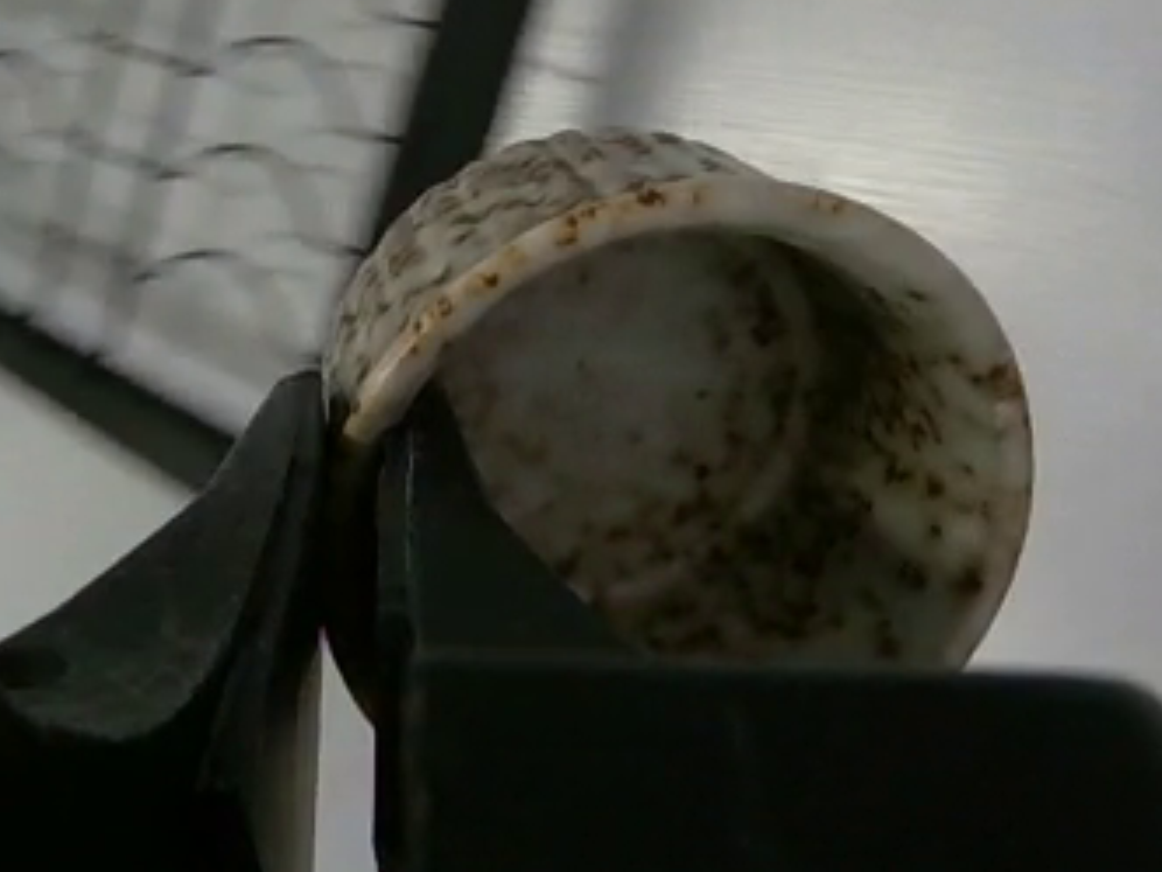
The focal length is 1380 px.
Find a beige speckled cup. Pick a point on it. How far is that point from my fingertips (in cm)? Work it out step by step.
Where the fingertips would meet: pixel (363, 408), depth ~ 14.9 cm
Beige speckled cup: pixel (740, 400), depth ~ 17.0 cm
Forward = object depth - fingertip depth = 17.0 - 14.9 = 2.1 cm
Right of the fingertips ~ 4.6 cm
Down from the fingertips ~ 0.2 cm
Total distance = sqrt(forward**2 + right**2 + down**2) = sqrt(2.1**2 + 4.6**2 + 0.2**2) = 5.1 cm
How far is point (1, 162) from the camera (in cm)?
51.1
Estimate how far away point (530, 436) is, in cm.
16.6
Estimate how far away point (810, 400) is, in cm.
17.0
